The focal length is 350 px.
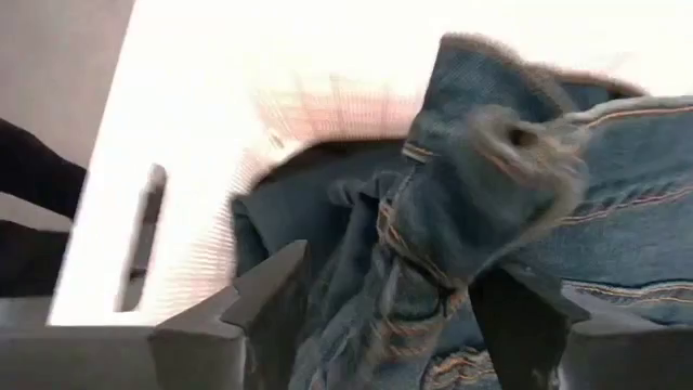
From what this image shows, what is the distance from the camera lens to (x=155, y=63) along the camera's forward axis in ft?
0.67

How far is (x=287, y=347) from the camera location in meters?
0.09

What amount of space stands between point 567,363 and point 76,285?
0.697ft

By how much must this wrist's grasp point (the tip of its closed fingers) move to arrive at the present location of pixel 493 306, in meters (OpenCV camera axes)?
(0.025, 0.008, -0.023)

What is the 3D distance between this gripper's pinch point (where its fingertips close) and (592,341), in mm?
61

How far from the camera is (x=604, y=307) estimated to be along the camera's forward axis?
65 millimetres

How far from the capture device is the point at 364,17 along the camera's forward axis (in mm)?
212

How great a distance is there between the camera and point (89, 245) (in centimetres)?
18.1

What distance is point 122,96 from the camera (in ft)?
0.63

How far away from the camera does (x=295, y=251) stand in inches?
3.75

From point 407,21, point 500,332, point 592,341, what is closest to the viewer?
point 592,341

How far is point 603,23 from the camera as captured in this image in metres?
0.21

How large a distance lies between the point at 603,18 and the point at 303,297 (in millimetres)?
239

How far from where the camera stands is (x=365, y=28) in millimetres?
215

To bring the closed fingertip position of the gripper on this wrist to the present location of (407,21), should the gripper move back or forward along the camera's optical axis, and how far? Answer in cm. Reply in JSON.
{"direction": "forward", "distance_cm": 10.2}

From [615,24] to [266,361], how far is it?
264 mm

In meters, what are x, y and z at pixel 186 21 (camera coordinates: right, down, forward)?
(-0.101, -0.109, 0.216)

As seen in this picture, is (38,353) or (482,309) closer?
(38,353)

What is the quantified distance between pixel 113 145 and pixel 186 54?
0.236 feet

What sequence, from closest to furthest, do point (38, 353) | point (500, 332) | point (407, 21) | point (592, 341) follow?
point (38, 353) → point (592, 341) → point (500, 332) → point (407, 21)

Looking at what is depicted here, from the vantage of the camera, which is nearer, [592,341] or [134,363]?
[134,363]

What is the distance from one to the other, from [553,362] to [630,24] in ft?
0.78

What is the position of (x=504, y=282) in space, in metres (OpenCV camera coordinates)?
(0.036, 0.020, 0.081)

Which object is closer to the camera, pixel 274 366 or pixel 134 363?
pixel 134 363

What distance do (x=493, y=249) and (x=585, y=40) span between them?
20.9 centimetres

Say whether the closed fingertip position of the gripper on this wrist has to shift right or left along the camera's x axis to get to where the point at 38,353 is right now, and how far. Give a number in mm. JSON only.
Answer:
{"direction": "left", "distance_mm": 41}

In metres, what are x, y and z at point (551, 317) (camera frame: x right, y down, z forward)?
(0.038, 0.023, 0.065)
